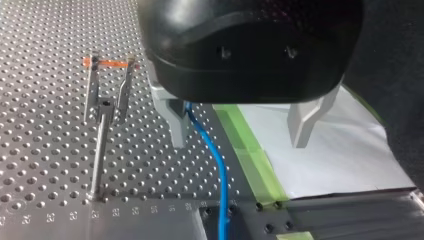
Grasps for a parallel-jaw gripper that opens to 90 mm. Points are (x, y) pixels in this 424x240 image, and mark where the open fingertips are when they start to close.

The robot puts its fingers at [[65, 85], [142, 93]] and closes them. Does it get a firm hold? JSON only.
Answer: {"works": true}

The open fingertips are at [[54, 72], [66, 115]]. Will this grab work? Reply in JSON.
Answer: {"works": false, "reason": "misses"}

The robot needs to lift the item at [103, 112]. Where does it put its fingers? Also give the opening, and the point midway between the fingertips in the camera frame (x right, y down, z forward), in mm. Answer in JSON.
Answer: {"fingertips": [[79, 76], [135, 107]], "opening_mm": 53, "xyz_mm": [-86, -30, 241]}

